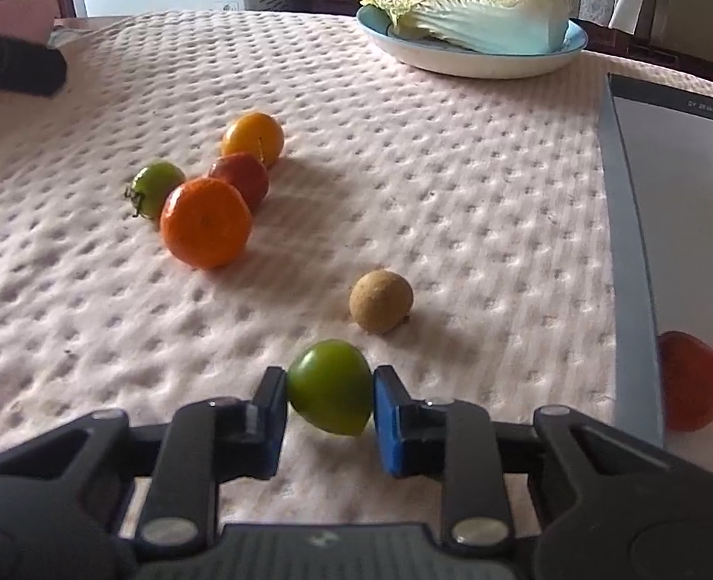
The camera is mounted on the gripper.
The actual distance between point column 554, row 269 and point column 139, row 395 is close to 7.1 inches.
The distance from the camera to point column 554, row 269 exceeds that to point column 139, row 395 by 1.8 inches.
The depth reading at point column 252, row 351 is 7.8 inches.
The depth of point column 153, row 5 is 67.2 inches.
